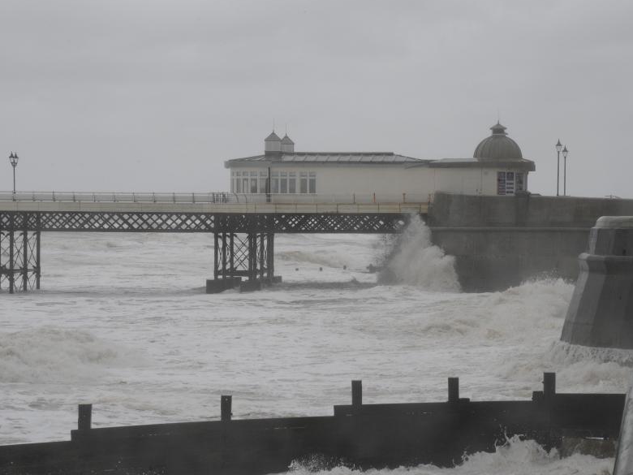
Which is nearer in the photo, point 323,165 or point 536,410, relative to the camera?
point 536,410

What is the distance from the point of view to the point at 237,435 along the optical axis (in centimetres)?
1463

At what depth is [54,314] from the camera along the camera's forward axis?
133 feet

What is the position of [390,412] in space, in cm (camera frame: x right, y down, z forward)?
(105, 246, 1531)

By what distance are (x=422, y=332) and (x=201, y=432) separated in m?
19.6

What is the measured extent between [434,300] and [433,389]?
21.5 metres

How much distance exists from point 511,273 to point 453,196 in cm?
523

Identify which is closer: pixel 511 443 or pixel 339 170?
pixel 511 443

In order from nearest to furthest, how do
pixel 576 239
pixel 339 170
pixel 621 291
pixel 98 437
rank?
pixel 98 437 → pixel 621 291 → pixel 576 239 → pixel 339 170

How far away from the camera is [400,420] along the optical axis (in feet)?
50.3

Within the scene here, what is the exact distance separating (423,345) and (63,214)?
28.9 meters

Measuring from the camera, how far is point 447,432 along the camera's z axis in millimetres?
15597

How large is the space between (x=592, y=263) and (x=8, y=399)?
11688 millimetres

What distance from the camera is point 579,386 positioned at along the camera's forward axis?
68.7 ft

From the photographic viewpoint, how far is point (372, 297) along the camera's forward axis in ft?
153

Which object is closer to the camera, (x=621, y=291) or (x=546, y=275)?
(x=621, y=291)

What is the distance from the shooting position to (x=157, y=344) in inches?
1218

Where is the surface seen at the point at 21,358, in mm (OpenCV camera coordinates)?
(-6828, 2799, 25098)

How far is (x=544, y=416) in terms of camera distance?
1567cm

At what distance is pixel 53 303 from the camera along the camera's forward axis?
45.5 metres

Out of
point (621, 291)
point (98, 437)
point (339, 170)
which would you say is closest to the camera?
point (98, 437)

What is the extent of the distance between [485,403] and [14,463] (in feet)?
21.8

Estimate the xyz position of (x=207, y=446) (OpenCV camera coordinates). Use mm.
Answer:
(-1456, 2783, 14478)
